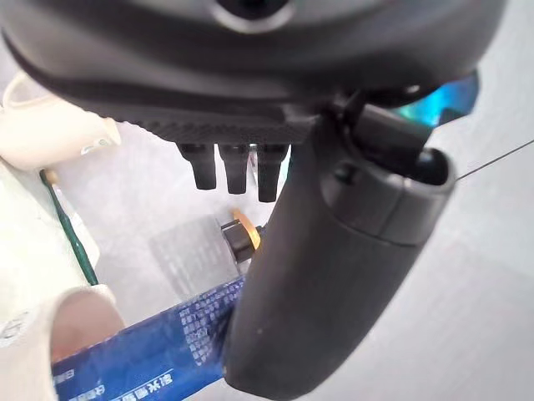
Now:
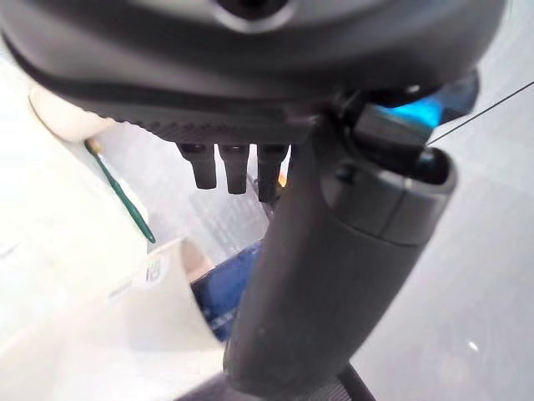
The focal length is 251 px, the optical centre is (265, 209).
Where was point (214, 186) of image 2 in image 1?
on the gripper
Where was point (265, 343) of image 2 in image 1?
on the gripper
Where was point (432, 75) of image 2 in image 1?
on the gripper
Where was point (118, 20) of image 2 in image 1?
on the gripper
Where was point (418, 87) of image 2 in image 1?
on the gripper
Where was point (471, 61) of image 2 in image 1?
on the gripper
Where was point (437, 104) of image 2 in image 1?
on the gripper
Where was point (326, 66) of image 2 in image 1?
on the gripper
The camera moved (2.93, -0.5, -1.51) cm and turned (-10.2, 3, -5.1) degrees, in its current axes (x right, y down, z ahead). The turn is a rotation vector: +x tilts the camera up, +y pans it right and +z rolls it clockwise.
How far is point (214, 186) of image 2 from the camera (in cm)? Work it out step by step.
In image 1: it moves with the camera, so can't triangulate
Estimated depth ≈ 6.0 cm
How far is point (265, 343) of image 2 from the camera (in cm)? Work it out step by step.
In image 1: it moves with the camera, so can't triangulate
Estimated depth ≈ 9.3 cm
